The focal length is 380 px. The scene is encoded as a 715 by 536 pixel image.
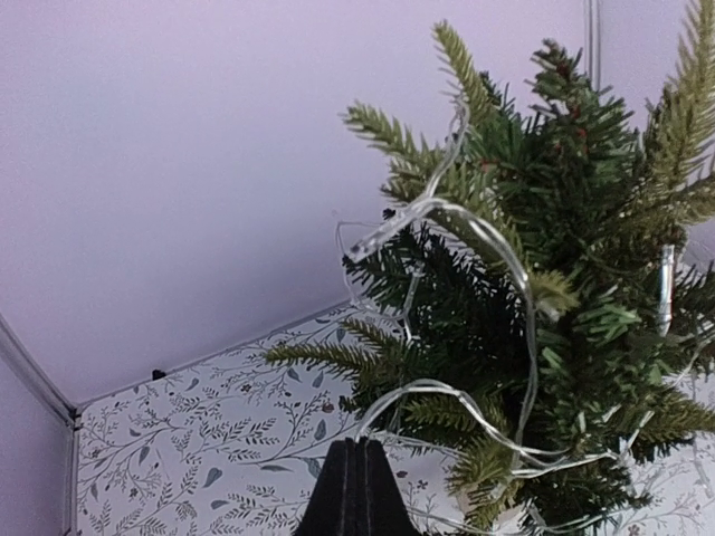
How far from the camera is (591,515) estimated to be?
13.0 centimetres

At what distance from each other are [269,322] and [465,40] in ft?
1.854

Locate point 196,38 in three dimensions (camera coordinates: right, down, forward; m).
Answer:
(-0.192, -0.273, 0.381)

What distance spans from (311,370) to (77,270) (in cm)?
36.7

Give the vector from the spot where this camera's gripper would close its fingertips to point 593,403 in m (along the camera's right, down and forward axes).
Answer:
(0.085, -0.002, 0.018)

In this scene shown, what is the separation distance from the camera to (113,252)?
455 millimetres

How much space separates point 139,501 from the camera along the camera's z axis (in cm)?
36.3

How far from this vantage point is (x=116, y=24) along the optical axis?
0.329 meters

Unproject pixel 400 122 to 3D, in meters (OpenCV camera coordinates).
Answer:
(0.071, -0.215, 0.552)

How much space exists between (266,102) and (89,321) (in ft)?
1.355

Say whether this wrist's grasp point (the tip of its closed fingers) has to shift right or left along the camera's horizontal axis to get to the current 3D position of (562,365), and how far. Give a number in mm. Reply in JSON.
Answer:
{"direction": "right", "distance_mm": 72}

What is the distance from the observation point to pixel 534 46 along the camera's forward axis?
580 millimetres

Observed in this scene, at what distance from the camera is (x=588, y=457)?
0.398 feet

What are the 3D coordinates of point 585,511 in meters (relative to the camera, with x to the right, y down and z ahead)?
(0.112, 0.120, 0.133)

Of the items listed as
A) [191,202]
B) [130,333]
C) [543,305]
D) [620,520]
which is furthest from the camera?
[130,333]

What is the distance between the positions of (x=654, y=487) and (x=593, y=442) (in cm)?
34.3

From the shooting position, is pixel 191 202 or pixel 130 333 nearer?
pixel 191 202

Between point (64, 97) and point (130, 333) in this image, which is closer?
point (64, 97)

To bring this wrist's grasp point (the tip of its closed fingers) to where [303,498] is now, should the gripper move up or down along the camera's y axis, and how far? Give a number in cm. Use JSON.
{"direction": "down", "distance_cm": 21.0}

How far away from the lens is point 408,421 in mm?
179

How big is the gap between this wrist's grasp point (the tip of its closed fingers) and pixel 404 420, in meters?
0.094

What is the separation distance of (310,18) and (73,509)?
737 mm

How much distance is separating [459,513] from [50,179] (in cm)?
62.0

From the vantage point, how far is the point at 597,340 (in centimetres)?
10.8

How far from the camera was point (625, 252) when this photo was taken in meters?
0.127

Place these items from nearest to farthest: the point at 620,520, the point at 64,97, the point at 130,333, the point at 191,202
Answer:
the point at 620,520
the point at 64,97
the point at 191,202
the point at 130,333

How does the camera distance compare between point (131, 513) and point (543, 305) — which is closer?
point (543, 305)
